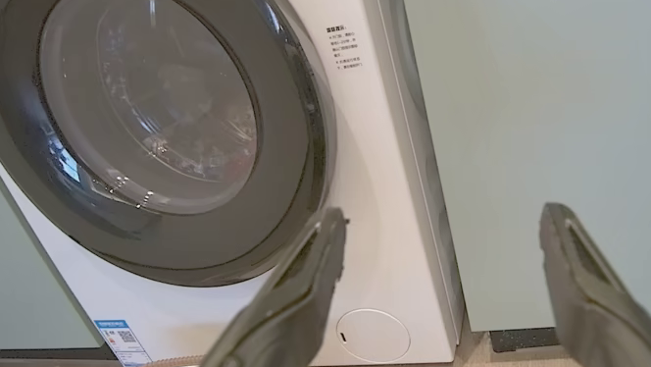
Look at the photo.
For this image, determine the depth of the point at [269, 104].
55.9 cm
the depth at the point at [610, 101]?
46.2 cm
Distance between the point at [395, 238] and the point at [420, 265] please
5.2 cm
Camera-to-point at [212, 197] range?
69.2 cm
